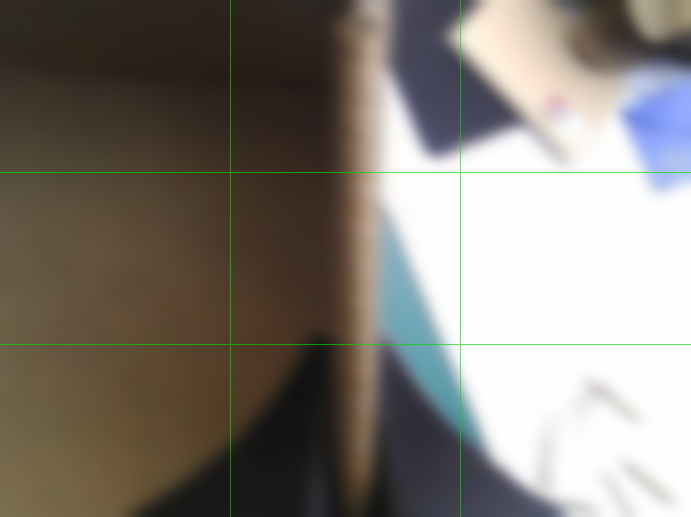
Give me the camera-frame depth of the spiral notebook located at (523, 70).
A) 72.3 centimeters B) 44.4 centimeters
B) 44.4 centimeters
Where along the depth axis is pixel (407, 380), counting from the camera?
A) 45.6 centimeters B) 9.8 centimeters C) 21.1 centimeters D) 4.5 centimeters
B) 9.8 centimeters
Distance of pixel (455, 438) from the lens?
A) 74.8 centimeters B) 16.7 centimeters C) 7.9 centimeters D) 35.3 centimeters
C) 7.9 centimeters
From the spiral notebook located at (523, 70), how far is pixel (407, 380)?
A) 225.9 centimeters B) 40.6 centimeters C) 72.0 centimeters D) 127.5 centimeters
B) 40.6 centimeters
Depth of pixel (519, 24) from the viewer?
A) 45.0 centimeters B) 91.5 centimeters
A) 45.0 centimeters
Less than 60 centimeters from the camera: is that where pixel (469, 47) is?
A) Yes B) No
A) Yes
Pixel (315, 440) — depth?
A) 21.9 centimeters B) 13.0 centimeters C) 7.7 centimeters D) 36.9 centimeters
C) 7.7 centimeters
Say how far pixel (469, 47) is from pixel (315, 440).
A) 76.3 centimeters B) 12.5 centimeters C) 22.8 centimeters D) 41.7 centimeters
D) 41.7 centimeters
